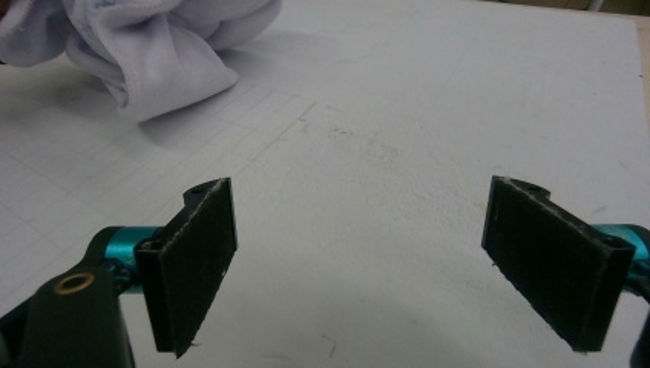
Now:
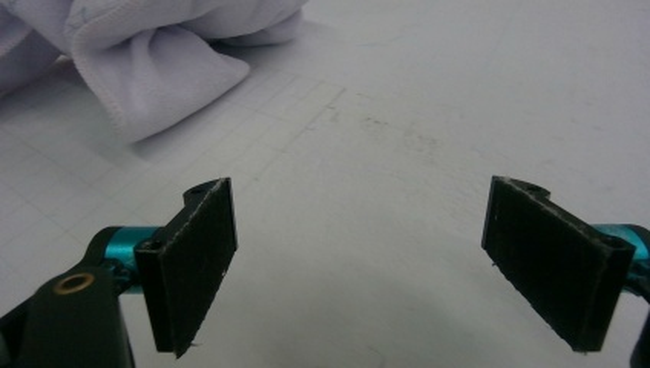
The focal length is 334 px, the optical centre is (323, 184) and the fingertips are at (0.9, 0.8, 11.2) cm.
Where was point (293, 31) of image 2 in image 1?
[271, 50]
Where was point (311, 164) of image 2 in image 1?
[280, 172]
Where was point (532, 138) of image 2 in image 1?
[485, 146]
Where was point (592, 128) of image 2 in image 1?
[539, 137]
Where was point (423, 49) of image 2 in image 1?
[390, 66]
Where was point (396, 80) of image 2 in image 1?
[363, 94]
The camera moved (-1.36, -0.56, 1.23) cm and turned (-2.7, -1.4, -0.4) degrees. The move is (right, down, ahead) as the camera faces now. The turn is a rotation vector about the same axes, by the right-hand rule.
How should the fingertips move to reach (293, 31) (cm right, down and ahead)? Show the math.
In image 1: (271, 50)
Lens distortion: small
Corrected for the turn = (271, 50) rotated by (2.7, 1.4, 0.4) degrees = (279, 32)
Shift in x = 279 − 293 = -14 px
Pixels from centre = 279 − 323 = -44 px
Depth = (focal length × move right − pixels from centre × move ahead) / shift = (334 × (-1.36) − (-44) × 1.23) / (-14) = (-454.24 − (-54.12)) / (-14) = -400.12 / (-14) = 28.6 cm
Right of the camera = (x − centre x) × depth / focal length = (293 − 323) × 28.6 / 334 = -2.6 cm
Down from the camera = (y − centre y) × depth / focal length = (31 − 184) × 28.6 / 334 = -13.1 cm
From the fingertips = (right, down, depth) − fingertips = (-2.6, -13.1, 28.6) − (0.9, 0.8, 11.2) = (-3.5, -13.9, 17.4) cm
Would closing now pinch that exact spot? no
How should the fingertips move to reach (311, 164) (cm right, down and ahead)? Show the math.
In image 1: (280, 172)
Lens distortion: small
Corrected for the turn = (280, 172) rotated by (2.7, 1.4, 0.4) degrees = (288, 156)
Shift in x = 288 − 311 = -23 px
Pixels from centre = 288 − 323 = -35 px
Depth = (focal length × move right − pixels from centre × move ahead) / shift = (334 × (-1.36) − (-35) × 1.23) / (-23) = (-454.24 − (-43.05)) / (-23) = -411.19 / (-23) = 17.9 cm
Right of the camera = (x − centre x) × depth / focal length = (311 − 323) × 17.9 / 334 = -0.6 cm
Down from the camera = (y − centre y) × depth / focal length = (164 − 184) × 17.9 / 334 = -1.1 cm
From the fingertips = (right, down, depth) − fingertips = (-0.6, -1.1, 17.9) − (0.9, 0.8, 11.2) = (-1.5, -1.9, 6.7) cm
Would closing now pinch that exact spot? no
